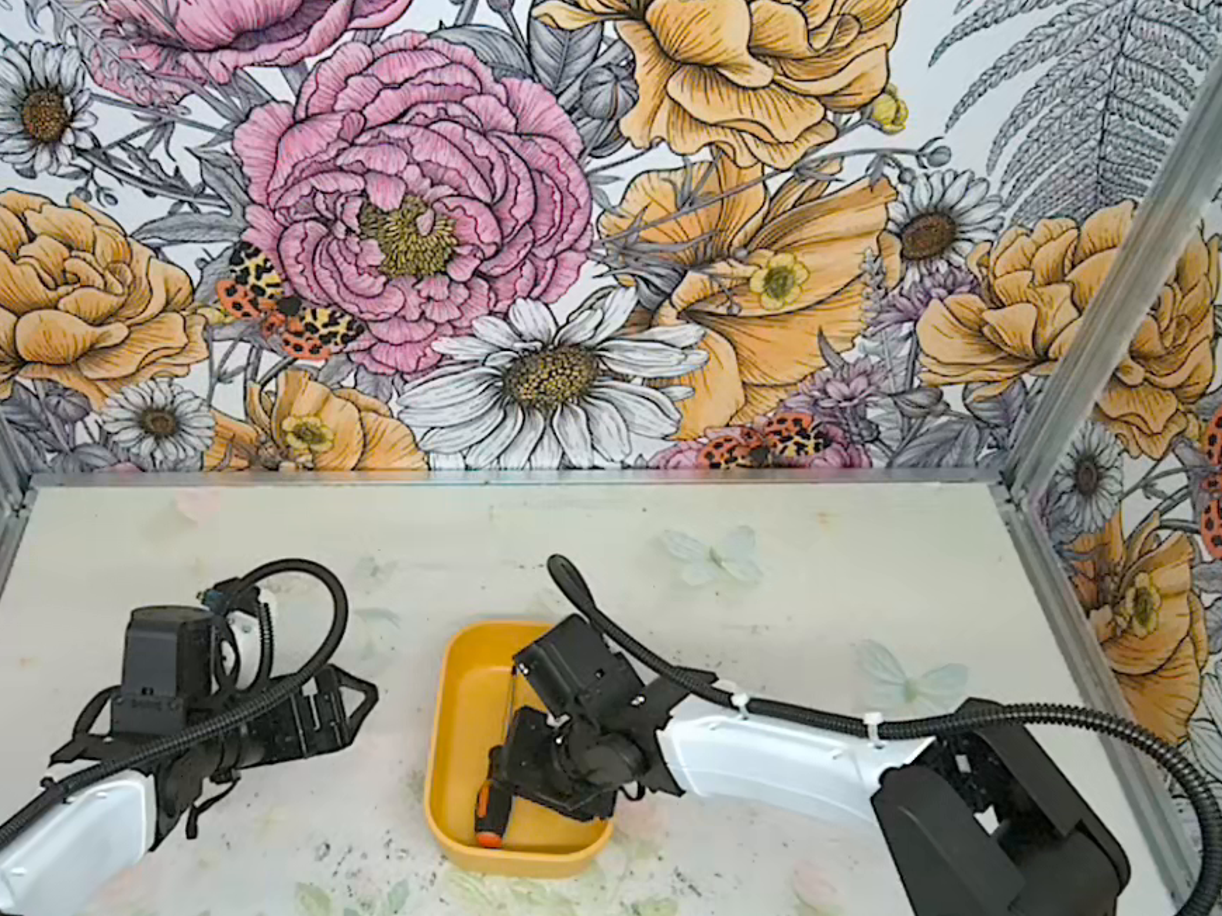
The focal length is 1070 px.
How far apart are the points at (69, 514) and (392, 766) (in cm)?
50.4
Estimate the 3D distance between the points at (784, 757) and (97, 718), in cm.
44.6
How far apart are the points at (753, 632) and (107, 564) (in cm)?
69.6
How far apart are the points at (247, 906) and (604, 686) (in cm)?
37.9
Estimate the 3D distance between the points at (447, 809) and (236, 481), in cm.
51.9
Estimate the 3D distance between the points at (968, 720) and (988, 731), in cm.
1.1
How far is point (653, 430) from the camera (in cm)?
123.9
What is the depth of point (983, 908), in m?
0.503
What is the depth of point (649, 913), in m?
0.915
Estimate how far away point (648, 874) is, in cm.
93.0
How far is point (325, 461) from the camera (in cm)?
127.2
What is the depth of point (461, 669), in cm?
103.5
